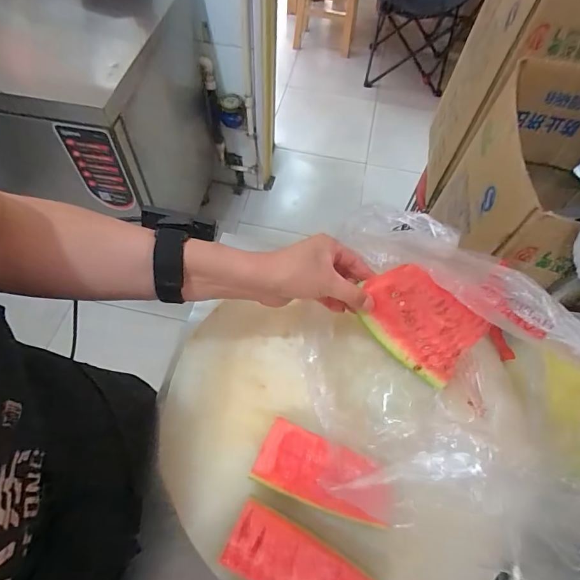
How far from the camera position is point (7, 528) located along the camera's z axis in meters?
0.209

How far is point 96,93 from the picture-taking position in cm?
80.2

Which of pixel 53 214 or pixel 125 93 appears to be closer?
pixel 53 214

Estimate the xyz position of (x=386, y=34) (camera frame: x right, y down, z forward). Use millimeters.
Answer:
(527, -1398, 2205)

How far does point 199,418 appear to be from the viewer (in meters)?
0.386

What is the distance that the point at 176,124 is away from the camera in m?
1.554

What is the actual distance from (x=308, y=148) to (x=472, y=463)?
2.203 metres

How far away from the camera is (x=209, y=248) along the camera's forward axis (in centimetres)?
33.3

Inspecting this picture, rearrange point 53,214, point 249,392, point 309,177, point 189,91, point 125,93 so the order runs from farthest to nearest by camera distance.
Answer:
point 309,177
point 189,91
point 125,93
point 249,392
point 53,214

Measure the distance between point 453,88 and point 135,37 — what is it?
0.768 meters

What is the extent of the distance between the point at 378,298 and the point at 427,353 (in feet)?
0.255

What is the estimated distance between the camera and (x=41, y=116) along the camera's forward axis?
84.7cm

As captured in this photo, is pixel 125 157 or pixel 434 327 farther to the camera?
pixel 125 157

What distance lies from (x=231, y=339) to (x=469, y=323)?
247mm

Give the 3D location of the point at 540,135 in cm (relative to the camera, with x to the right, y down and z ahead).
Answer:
(49.2, -30.3, 78.9)

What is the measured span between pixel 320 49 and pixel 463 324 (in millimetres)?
2433

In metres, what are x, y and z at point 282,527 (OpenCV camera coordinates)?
(-0.007, 0.207, 0.329)

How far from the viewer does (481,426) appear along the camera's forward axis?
37.8 centimetres

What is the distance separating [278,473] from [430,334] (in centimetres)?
19.5

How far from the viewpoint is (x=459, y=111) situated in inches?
37.81

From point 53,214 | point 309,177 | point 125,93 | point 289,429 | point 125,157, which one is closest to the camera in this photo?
point 53,214

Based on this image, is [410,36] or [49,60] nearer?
[49,60]

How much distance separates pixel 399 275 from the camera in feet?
1.189
